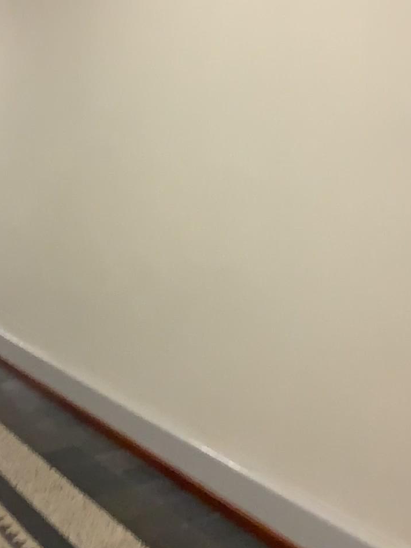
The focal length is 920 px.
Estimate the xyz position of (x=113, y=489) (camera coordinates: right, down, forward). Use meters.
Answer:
(-0.37, 0.86, 3.77)

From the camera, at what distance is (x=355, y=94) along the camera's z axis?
2.56m

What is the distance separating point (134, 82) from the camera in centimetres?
366

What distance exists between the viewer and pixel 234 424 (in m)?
3.36

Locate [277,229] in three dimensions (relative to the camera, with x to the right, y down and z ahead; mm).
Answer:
(231, -144, 2966)

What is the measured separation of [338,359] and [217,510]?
0.99 m

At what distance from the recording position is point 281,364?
10.00 feet

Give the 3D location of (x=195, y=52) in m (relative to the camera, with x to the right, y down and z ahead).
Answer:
(-0.04, -0.80, 3.25)

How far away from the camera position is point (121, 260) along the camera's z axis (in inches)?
156

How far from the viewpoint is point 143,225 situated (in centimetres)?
375

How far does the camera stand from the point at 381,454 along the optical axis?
2674 mm

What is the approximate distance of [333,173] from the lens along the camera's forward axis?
2689 mm

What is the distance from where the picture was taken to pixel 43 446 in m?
4.32
